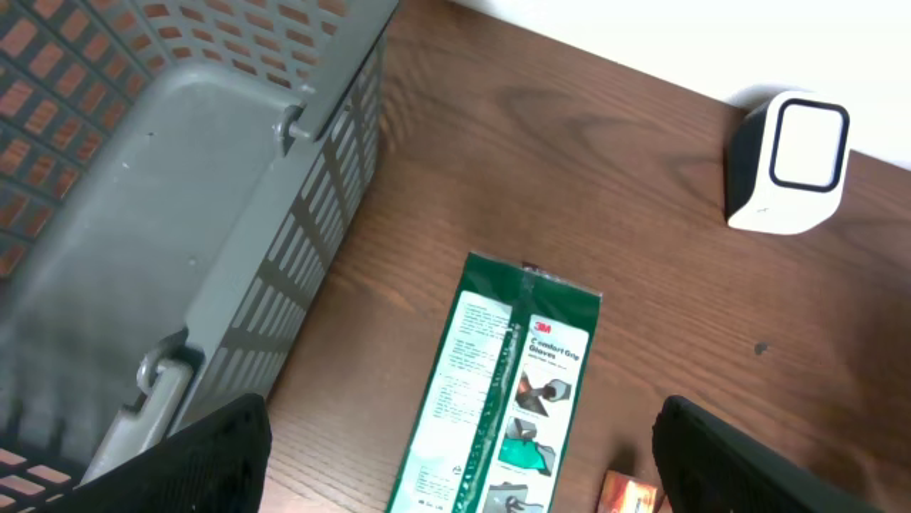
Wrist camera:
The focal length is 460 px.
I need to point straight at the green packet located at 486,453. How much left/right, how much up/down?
right: 2.4cm, down: 26.0cm
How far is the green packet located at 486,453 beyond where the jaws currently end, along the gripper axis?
21.6cm
